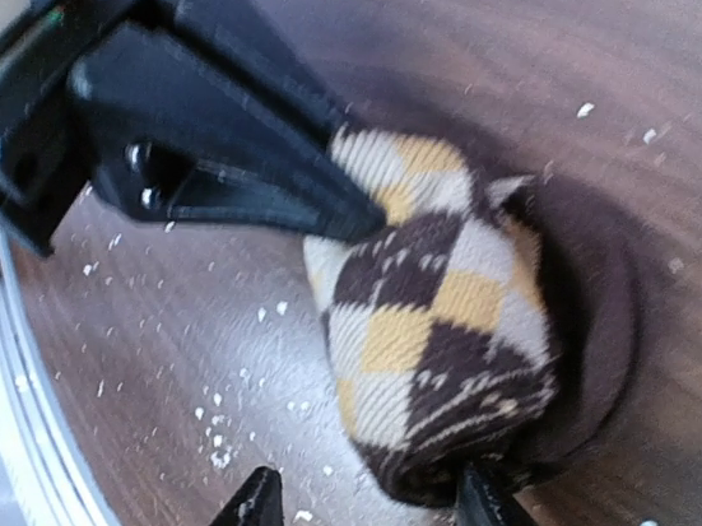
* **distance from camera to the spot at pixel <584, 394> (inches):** 4
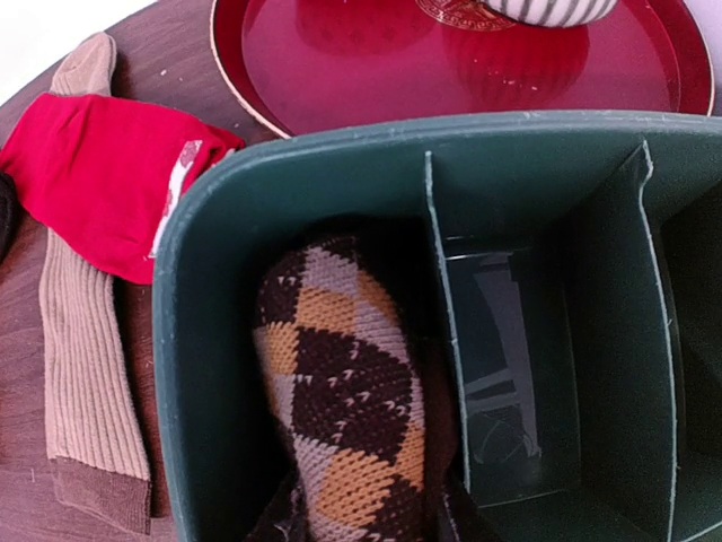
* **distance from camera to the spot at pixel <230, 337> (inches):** 4
